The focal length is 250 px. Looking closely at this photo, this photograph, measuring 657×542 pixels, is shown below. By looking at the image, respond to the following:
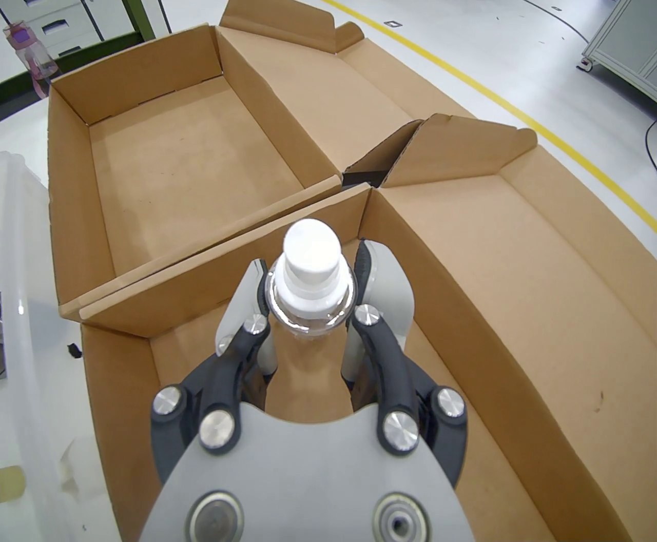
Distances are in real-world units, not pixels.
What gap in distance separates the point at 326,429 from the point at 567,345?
0.615 feet

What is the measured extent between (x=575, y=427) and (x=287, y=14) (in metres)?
0.528

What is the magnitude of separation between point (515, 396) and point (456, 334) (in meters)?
0.048

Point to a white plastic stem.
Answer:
(309, 276)

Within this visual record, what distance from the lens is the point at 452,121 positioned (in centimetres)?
17.4

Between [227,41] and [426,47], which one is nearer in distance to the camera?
[227,41]

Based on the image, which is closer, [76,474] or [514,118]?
[76,474]

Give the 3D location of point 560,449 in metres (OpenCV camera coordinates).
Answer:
(0.134, 0.103, 0.120)

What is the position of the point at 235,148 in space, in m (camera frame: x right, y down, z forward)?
(-0.102, -0.137, 0.290)

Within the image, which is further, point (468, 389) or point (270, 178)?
point (270, 178)

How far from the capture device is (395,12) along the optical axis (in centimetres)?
187.8

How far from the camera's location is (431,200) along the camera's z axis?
19.4 cm

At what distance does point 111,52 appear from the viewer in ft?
2.509

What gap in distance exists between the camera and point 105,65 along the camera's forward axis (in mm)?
274

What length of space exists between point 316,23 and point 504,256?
16.95 inches

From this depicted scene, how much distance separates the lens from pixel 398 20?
1.797 m

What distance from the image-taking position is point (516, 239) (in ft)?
0.669

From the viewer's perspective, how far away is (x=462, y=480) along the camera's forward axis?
16.2 cm
